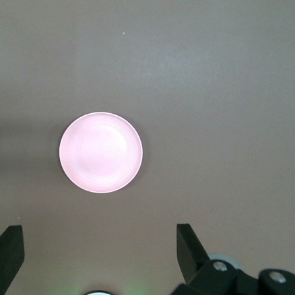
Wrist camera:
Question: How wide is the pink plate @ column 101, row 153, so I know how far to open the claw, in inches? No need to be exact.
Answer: ~8 in

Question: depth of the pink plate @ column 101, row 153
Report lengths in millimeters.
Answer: ~635 mm

